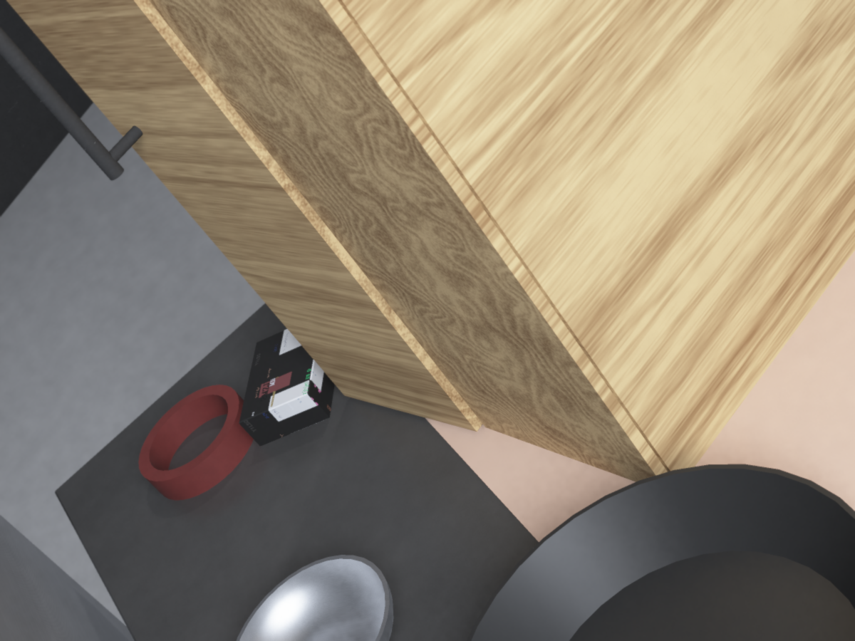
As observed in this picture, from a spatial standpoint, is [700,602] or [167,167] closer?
[700,602]

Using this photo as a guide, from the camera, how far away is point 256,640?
2.995ft

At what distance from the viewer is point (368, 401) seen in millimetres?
1058

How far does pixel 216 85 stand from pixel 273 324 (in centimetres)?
43.9

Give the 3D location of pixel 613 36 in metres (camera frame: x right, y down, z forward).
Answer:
(0.096, -0.147, 0.746)

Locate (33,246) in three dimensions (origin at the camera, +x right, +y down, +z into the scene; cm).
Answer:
(-105.2, -19.7, 385.3)

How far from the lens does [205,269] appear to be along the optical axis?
10.511 feet

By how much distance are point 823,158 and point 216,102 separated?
35.9 centimetres

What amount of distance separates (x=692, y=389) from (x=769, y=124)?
158mm

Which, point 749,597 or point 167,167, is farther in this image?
point 167,167

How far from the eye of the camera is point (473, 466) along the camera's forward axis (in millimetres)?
949

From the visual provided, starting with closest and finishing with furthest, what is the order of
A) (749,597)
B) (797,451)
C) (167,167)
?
(749,597), (797,451), (167,167)

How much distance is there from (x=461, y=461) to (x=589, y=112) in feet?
0.989

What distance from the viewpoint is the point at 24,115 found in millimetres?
4226

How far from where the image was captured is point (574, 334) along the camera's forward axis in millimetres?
766

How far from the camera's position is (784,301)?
86.4cm

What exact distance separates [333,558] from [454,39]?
0.370 m

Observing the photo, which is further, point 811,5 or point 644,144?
point 811,5

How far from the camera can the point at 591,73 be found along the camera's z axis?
2.433 ft

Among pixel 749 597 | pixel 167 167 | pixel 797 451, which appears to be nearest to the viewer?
pixel 749 597

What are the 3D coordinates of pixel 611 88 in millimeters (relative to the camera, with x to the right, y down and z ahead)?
(96, -121, 752)

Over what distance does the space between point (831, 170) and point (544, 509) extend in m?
0.268

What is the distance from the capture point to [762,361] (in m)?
0.861
